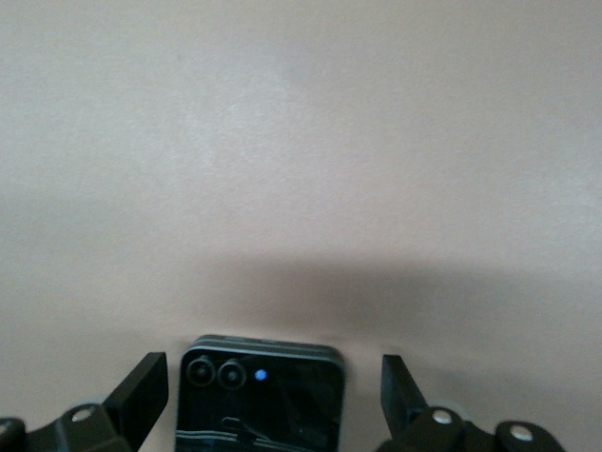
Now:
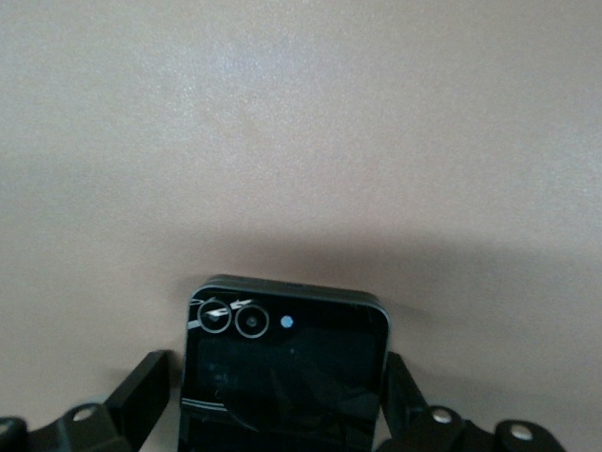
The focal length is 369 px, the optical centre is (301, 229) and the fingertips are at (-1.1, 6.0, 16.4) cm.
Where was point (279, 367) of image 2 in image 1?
[258, 407]
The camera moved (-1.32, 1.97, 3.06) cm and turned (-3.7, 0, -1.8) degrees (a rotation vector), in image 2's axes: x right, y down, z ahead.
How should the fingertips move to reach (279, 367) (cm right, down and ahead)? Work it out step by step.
Match in image 1: (258, 407)
Lens distortion: small
Corrected for the turn = (258, 407) rotated by (3.7, 0, 1.8) degrees = (254, 377)
Disparity in x = 254 − 279 = -25 px
Pixels from centre = 254 − 301 = -47 px
Depth = (focal length × move right − pixels from centre × move ahead) ÷ disparity = (369 × (-1.32) − (-47) × 3.06) ÷ (-25) = (-487.08 − (-143.82)) ÷ (-25) = -343.26 ÷ (-25) = 13.7 cm
Right of the camera = (x − centre x) × depth ÷ focal length = (279 − 301) × 13.7 ÷ 369 = -0.8 cm
Down from the camera = (y − centre y) × depth ÷ focal length = (367 − 229) × 13.7 ÷ 369 = 5.1 cm
From the fingertips = (right, down, depth) − fingertips = (-0.8, 5.1, 13.7) − (-1.1, 6.0, 16.4) = (0.3, -0.9, -2.7) cm
Between the fingers? maybe
